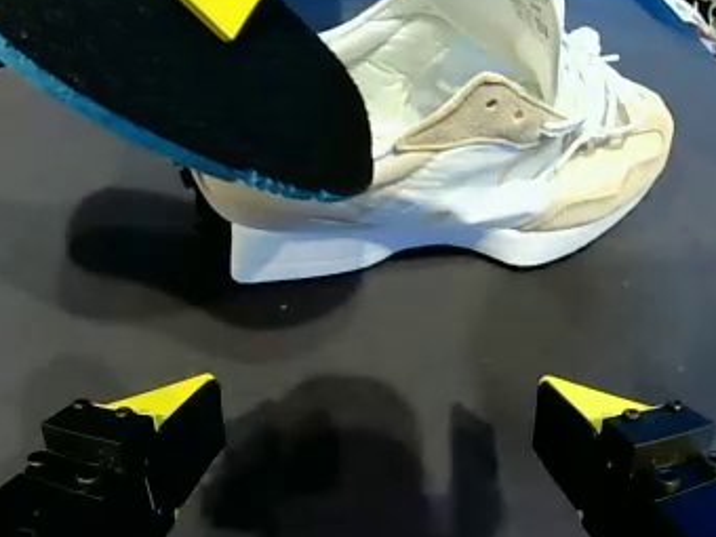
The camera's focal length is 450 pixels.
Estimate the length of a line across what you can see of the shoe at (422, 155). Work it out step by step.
Real size ≈ 14.8 cm
Endpoints: (330, 30), (501, 262)
Apparent size = sqrt((501 - 330)^2 + (262 - 30)^2) = 288 px
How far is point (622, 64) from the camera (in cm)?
35.8
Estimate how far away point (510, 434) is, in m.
0.19
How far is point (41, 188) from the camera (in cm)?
24.6
